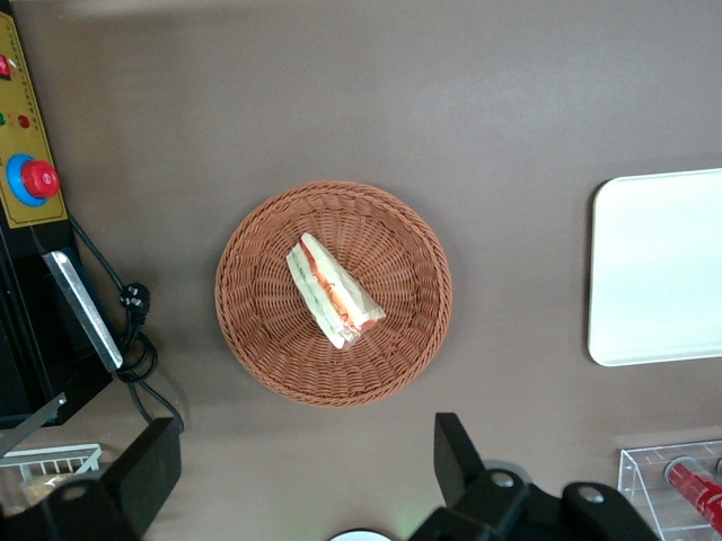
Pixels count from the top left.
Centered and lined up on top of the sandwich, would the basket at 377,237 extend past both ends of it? yes
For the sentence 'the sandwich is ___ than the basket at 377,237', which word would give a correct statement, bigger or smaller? smaller
